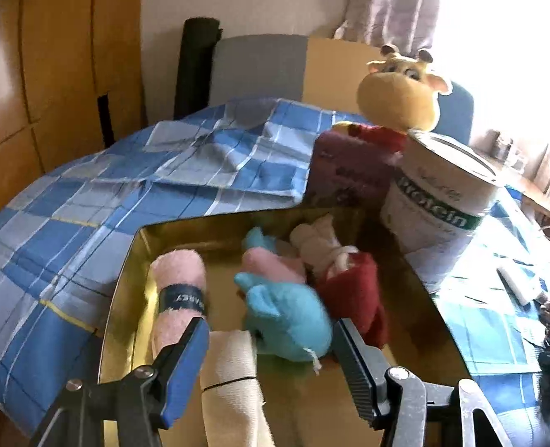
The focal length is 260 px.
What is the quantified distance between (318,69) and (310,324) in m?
0.958

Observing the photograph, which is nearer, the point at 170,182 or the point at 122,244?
the point at 122,244

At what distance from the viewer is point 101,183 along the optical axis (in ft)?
1.480

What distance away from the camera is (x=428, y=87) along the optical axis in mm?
251

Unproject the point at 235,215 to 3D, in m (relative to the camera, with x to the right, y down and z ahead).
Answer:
(-0.044, -0.009, 0.284)

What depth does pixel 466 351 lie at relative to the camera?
0.652 feet

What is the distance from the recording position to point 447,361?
15.5cm

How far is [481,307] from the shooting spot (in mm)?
251

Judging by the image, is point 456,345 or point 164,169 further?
point 164,169

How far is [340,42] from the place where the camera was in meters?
0.801

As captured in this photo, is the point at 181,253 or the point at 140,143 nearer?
the point at 181,253

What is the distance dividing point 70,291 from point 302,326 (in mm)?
286

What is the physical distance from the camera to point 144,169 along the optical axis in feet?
1.602

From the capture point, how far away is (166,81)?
112.9 centimetres

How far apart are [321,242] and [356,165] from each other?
11.1 cm

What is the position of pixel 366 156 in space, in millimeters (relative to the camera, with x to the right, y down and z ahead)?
(110, -83, 288)

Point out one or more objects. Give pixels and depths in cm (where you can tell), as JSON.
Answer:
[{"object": "shallow gold box", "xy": [128, 280], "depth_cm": 21.3}, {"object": "red-and-white plush", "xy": [351, 284], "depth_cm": 17.8}, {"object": "rolled white cloth", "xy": [233, 396], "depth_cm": 13.4}, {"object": "pink plush", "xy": [269, 267], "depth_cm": 22.3}, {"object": "blue plush", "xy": [289, 318], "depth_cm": 16.2}, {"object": "dark band", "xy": [181, 298]}]

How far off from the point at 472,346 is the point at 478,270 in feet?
0.538
